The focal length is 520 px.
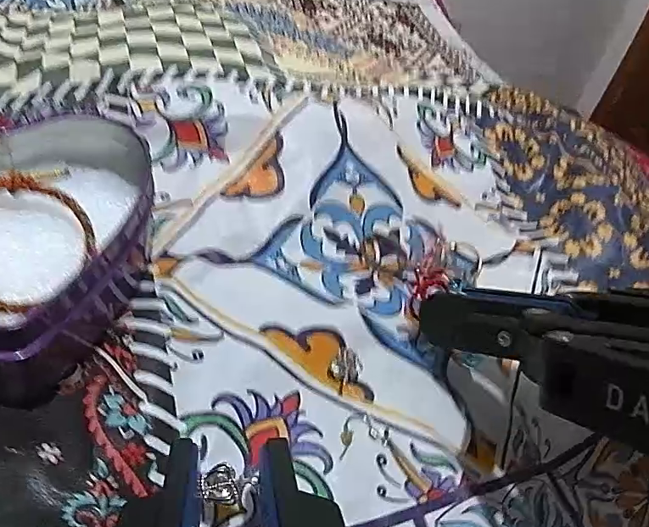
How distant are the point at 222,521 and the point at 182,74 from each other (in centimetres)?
19.2

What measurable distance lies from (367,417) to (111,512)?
0.08 metres

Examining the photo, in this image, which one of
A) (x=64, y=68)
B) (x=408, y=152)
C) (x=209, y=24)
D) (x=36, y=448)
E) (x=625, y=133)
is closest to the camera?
(x=36, y=448)

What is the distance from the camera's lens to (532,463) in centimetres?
16.8

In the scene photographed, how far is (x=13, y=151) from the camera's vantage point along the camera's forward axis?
0.521 ft

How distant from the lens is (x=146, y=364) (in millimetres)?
143

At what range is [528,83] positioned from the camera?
203.0cm

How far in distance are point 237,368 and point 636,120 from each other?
87.92 inches

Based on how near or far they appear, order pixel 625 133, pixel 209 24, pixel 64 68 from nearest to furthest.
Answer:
pixel 64 68 → pixel 209 24 → pixel 625 133

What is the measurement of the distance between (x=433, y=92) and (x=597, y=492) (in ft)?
0.75

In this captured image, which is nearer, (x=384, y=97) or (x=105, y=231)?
(x=105, y=231)

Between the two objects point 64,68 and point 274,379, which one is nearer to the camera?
point 274,379

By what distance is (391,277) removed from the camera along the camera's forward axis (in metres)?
0.21

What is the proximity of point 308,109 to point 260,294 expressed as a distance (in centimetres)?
10.2

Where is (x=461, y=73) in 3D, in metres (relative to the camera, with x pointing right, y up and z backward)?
(0.176, 0.237, -0.606)

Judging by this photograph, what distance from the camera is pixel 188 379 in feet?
0.48

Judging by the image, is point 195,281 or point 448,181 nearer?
point 195,281

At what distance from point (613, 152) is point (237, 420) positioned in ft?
1.00

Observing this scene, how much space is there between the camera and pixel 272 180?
0.22 metres

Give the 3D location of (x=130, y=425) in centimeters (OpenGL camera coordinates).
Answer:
(-5.2, -4.4, -12.8)

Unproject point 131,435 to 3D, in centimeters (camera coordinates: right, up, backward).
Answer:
(-5.1, -4.6, -12.7)

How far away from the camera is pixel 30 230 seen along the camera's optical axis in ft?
0.45

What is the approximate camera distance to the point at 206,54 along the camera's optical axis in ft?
0.81
